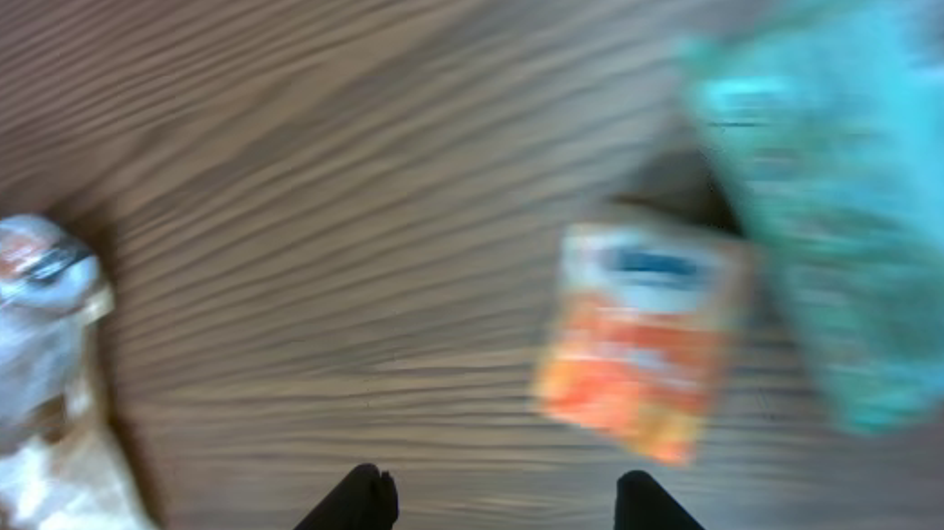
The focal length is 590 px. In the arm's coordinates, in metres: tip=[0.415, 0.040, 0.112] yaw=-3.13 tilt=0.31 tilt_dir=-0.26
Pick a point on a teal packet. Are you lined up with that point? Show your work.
Teal packet: pixel (887, 114)
Spot straight below the gripper: (604, 306)
Error right in the image ≈ 0.065 m
Error up in the image ≈ 0.055 m
Image right, in the arm's axes = (cos(yaw), sin(yaw)) = (cos(-3.13), sin(-3.13)) = (-1.000, -0.012)
Image up, in the arm's axes = (-sin(yaw), cos(yaw)) = (0.012, -1.000)
Move = error right · image right + error up · image up = 0.065 · (-1.000, -0.012) + 0.055 · (0.012, -1.000) = (-0.064, -0.056) m
Target = tip + move = (0.415, 0.040) + (-0.064, -0.056) = (0.351, -0.016) m
Length of the move = √((-0.064)² + (-0.056)²) = 0.085 m
Lined up (within 0.02 m)? 0.085 ≥ 0.02, so no
